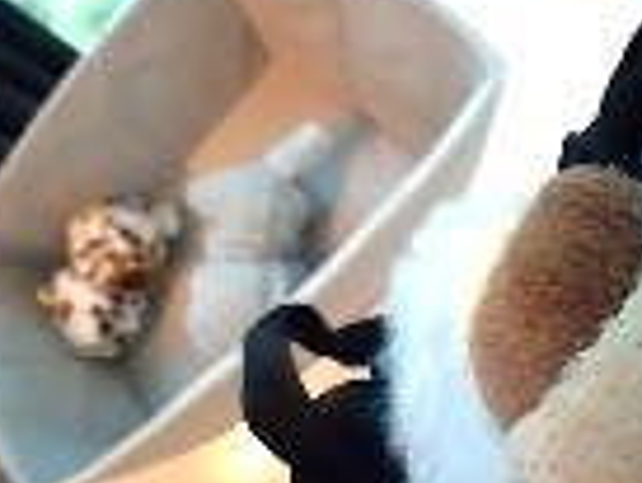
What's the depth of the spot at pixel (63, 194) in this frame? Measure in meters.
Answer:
0.275 meters
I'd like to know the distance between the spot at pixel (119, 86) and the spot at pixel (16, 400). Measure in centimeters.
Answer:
27.9 centimeters
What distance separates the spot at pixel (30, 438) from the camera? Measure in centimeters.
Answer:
18.8 centimeters
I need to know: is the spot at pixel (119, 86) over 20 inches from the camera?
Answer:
no
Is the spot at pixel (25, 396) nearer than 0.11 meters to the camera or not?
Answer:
no
